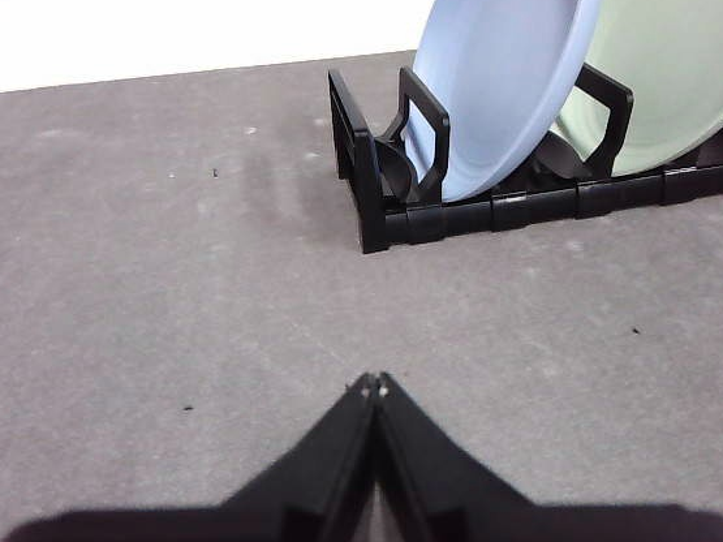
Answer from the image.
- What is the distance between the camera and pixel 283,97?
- About 23.6 inches.
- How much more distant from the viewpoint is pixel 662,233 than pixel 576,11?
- About 3.0 inches.
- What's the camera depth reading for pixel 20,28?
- About 25.0 inches.
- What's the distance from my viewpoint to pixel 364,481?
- About 4.1 inches.
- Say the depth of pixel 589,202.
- About 14.8 inches.
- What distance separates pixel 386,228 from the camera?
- About 14.3 inches.
